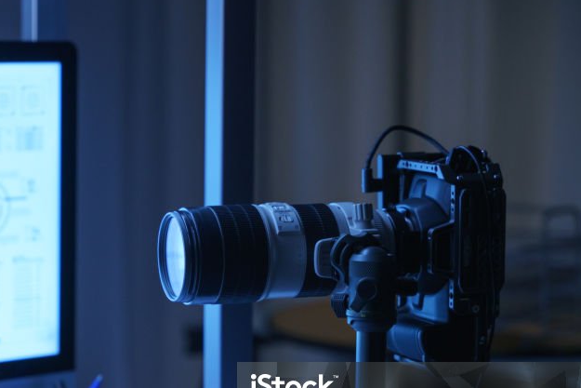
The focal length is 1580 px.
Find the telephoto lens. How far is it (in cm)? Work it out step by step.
Location: (247, 250)
Endpoints: (157, 263), (351, 225)
Apparent size = √((351 − 157)² + (263 − 225)²) = 198 px
Actual size ≈ 16.0 cm
Depth = focal length × actual size ÷ apparent size = 1580 × 16.0 ÷ 198 = 127.7 cm
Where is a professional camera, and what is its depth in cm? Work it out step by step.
Location: (323, 237)
Endpoints: (157, 254), (503, 248)
Apparent size = √((503 − 157)² + (254 − 248)²) = 346 px
Actual size ≈ 27.4 cm
Depth = focal length × actual size ÷ apparent size = 1580 × 27.4 ÷ 346 = 125.1 cm
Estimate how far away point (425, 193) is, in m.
1.276
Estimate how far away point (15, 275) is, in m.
1.530
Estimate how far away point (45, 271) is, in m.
1.549
